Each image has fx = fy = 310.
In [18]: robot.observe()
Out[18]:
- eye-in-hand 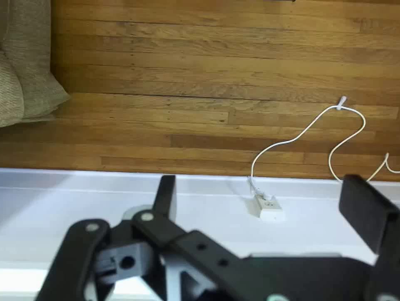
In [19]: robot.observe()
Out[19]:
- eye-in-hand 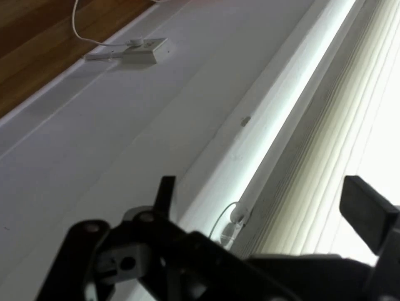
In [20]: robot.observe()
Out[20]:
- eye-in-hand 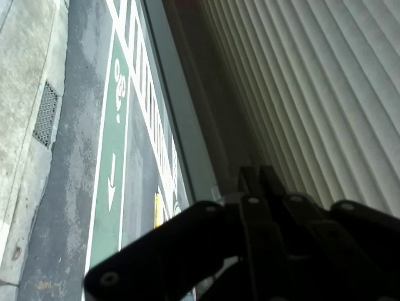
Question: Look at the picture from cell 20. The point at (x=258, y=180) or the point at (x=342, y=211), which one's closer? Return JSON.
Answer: {"value": "point at (x=342, y=211)"}

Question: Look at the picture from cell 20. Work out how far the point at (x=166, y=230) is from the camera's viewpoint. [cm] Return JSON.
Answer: {"value_cm": 10.5}

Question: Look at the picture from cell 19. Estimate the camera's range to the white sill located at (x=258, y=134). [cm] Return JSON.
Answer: {"value_cm": 26.2}

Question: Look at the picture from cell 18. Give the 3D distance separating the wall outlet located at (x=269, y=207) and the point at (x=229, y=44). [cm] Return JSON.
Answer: {"value_cm": 59.4}

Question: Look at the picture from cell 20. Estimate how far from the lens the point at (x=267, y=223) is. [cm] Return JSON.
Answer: {"value_cm": 10.4}

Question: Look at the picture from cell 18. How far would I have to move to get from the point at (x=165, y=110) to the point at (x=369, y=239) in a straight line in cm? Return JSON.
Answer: {"value_cm": 109.1}

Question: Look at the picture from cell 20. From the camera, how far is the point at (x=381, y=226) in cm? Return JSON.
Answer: {"value_cm": 10.8}

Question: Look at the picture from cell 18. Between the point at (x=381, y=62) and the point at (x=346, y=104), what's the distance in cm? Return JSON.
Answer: {"value_cm": 18.9}

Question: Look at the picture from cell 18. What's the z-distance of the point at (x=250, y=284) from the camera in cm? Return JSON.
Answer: {"value_cm": 7.3}

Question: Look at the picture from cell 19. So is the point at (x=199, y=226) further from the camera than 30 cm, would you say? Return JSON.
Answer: {"value": false}

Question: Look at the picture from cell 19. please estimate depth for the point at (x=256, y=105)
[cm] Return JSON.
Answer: {"value_cm": 27.9}

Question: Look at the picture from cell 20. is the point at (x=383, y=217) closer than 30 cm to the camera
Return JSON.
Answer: {"value": true}

